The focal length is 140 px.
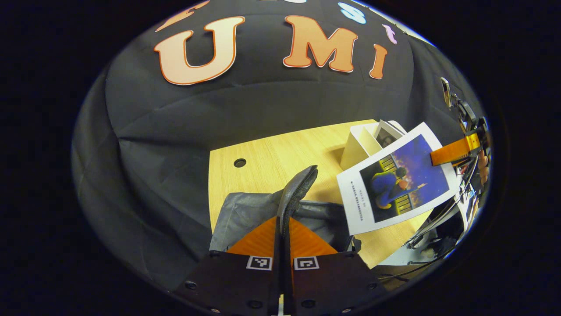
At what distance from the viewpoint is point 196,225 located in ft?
2.479

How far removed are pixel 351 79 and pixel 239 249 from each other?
84.7 centimetres

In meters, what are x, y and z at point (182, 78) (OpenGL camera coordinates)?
(-0.355, 0.345, -0.329)

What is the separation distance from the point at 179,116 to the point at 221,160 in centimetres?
31.1

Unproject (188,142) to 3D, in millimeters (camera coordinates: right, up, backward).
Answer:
(-433, 107, -561)

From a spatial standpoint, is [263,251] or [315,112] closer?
[263,251]

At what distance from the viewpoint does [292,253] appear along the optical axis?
0.246ft

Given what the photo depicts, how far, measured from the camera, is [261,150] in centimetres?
67.1

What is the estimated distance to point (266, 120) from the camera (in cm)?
64.0

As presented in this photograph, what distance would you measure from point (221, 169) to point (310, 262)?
602mm

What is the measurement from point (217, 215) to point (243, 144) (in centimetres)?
43.1

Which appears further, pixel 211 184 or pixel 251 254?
pixel 211 184

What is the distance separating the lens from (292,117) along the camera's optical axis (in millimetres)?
675

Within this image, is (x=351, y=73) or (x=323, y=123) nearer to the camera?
(x=351, y=73)

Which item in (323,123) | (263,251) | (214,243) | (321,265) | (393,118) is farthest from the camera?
(393,118)

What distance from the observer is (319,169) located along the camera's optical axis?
1.884ft

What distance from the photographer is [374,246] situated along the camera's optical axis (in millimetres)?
301

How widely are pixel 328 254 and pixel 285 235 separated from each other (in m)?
0.041

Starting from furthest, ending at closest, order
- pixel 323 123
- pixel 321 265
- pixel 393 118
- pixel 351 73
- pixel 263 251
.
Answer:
1. pixel 393 118
2. pixel 323 123
3. pixel 351 73
4. pixel 263 251
5. pixel 321 265

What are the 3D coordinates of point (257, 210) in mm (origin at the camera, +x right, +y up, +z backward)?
(-68, -164, -401)

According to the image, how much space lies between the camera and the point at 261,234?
10.2cm

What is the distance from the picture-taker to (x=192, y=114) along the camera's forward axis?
470mm

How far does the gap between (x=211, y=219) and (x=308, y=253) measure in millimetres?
457
